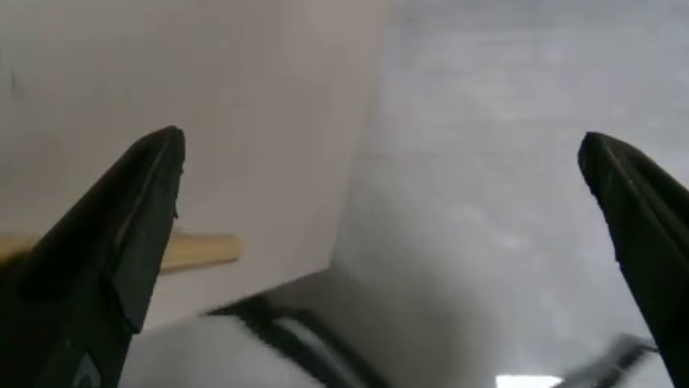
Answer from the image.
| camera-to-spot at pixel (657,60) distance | 0.739 meters. |
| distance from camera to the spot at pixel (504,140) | 0.733 meters. |
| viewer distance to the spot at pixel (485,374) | 0.725 meters. |
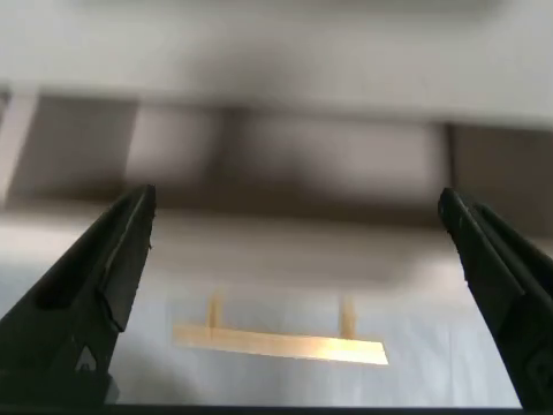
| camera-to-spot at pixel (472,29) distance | 0.153 meters. |
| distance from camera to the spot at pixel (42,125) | 0.250 meters. |
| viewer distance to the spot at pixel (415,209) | 0.374 meters. |
